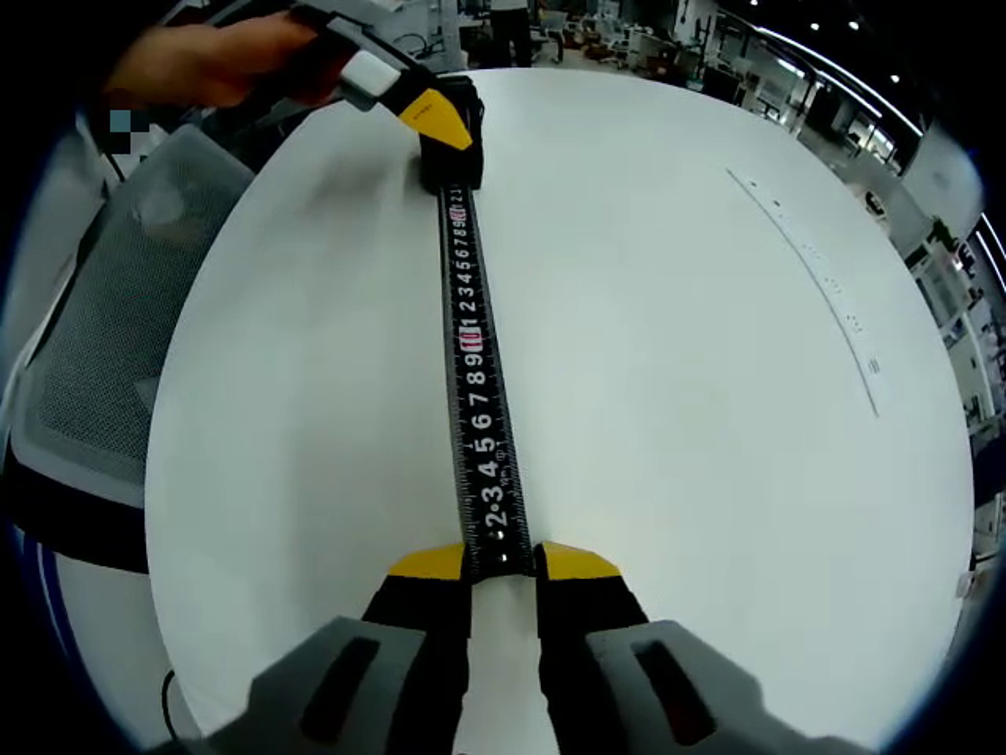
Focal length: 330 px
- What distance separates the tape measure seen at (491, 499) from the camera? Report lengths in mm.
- 118 mm.
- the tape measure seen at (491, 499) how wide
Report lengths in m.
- 0.023 m.
